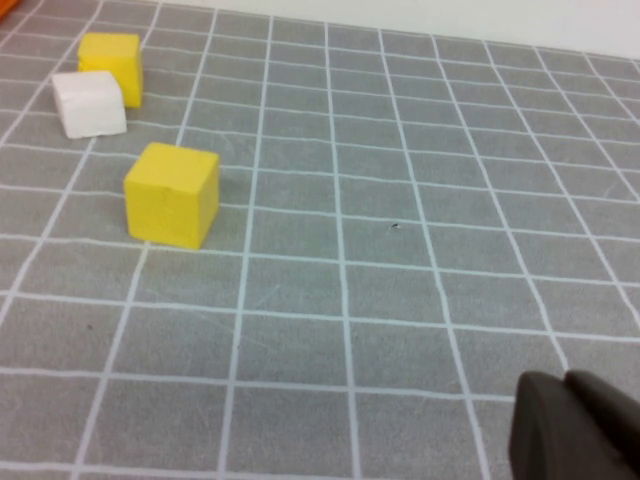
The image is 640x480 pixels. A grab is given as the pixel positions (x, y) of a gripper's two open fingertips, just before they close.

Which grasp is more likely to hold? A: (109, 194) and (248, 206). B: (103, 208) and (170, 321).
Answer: A

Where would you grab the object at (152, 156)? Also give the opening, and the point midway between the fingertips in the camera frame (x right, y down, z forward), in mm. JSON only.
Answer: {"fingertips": [[118, 199], [231, 221]], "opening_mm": 58, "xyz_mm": [-72, -22, 308]}

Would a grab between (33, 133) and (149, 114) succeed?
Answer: Yes

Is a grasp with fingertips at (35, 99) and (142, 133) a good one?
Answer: Yes

